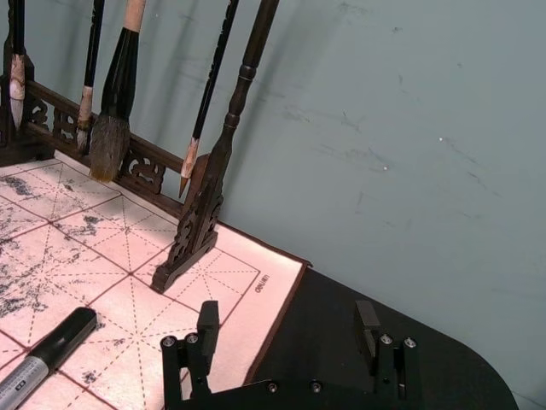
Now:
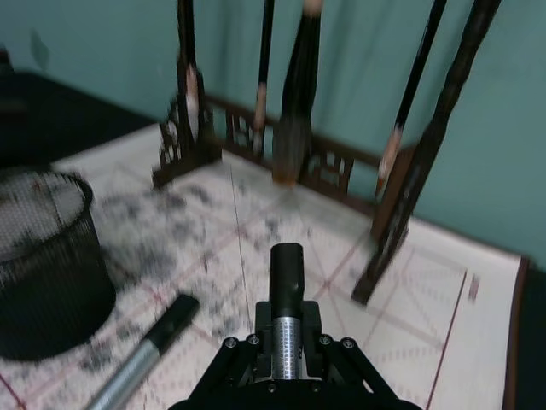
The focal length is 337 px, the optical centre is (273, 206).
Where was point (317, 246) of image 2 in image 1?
[131, 242]
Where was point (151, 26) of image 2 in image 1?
out of view
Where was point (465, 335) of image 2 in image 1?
[244, 318]
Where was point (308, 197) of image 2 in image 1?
[135, 203]
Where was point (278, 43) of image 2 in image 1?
hidden
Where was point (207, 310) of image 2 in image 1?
out of view
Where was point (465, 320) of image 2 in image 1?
[247, 307]
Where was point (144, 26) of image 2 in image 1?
out of view
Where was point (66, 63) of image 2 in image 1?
out of view
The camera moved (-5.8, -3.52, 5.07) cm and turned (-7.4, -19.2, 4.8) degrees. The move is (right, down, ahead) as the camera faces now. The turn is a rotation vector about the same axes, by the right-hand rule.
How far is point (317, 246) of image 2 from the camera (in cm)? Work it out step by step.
Match in image 1: (131, 242)
Lens distortion: small
Corrected for the turn = (131, 242) rotated by (7.4, 19.2, -4.8) degrees = (253, 203)
Parallax in x = 253 − 317 = -64 px
Pixels from centre = 253 − 273 = -20 px
Depth = (focal length × move right − pixels from centre × move ahead) ÷ parallax = (337 × (-5.8) − (-20) × 5.07) ÷ (-64) = (-1954.6 − (-101.4)) ÷ (-64) = -1853.2 ÷ (-64) = 29.0 cm
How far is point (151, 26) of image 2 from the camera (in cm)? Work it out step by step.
Match in image 1: out of view, so can't triangulate
Depth by eye ≈ 46.9 cm
